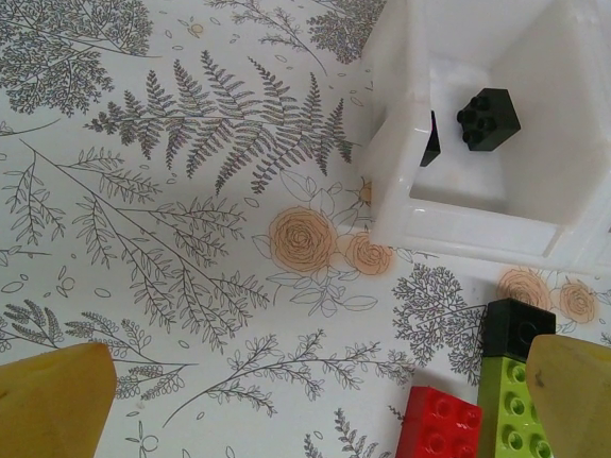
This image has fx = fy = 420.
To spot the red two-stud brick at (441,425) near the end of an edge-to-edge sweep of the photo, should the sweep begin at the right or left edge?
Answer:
left
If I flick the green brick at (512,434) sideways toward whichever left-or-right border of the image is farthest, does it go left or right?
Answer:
left
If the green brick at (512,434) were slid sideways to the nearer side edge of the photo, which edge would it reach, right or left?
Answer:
right
